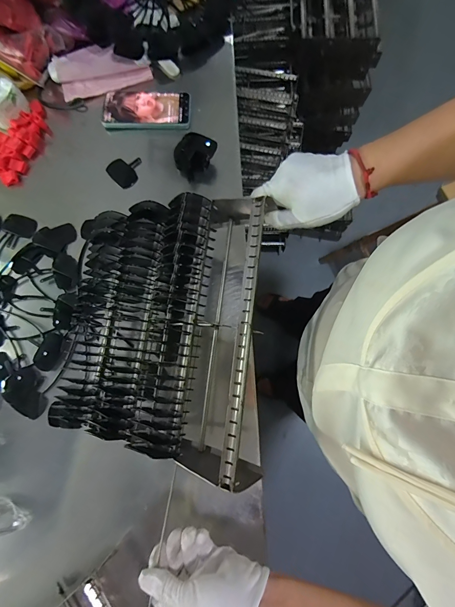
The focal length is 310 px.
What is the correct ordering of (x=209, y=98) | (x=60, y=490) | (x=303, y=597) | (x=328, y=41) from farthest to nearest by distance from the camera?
(x=328, y=41)
(x=209, y=98)
(x=60, y=490)
(x=303, y=597)

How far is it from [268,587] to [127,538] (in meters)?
0.275

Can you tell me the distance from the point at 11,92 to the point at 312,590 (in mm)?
835

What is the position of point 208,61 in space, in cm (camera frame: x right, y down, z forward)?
(-3.7, -47.9, 60.9)

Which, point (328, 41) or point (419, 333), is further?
point (328, 41)

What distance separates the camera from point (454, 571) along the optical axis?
0.172 meters

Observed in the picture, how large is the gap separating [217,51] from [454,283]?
687 mm

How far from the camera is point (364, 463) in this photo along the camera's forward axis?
8.41 inches

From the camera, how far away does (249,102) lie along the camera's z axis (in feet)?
2.775

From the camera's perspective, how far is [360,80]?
1091 millimetres

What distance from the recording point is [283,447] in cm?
116.6

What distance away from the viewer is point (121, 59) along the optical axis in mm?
595

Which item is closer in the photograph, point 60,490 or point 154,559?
point 154,559

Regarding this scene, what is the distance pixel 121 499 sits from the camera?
0.489m

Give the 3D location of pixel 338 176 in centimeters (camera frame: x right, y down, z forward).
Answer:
(11.6, -13.4, 32.3)

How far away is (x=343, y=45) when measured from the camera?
0.950 meters

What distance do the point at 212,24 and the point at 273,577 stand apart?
0.894 metres

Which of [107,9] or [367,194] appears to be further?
[107,9]

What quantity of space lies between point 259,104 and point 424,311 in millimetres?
867

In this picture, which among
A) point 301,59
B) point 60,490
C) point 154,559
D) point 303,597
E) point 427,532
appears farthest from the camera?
point 301,59

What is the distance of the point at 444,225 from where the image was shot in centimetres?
20.6

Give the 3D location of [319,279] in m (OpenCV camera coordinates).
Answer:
(0.416, -0.110, 1.393)

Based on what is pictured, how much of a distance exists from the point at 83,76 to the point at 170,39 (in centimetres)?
18.3
